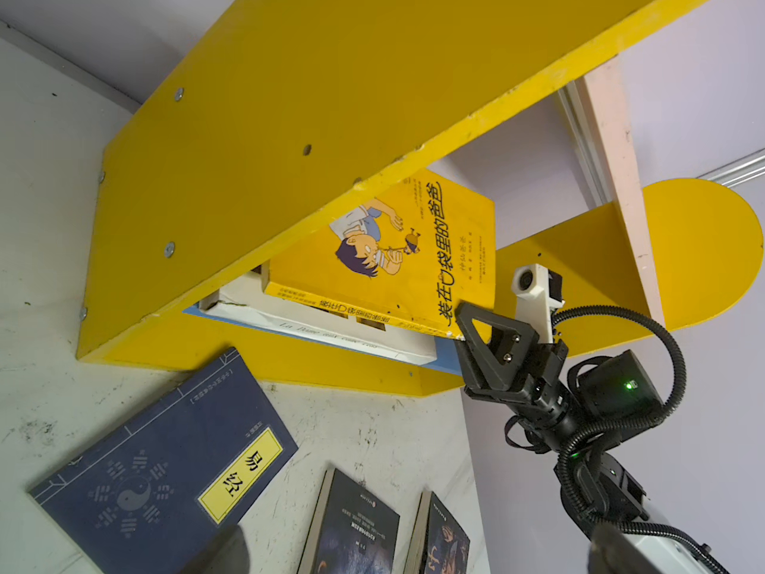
If image x increased to the left instead, would the x of the navy book near (174, 475) minus the x of the yellow book near (400, 259) be negative or positive?
A) negative
B) positive
=> B)
If the image were cropped to keep only x < width / 2, would the navy book near (174, 475) be cut out?
A) yes
B) no
=> B)
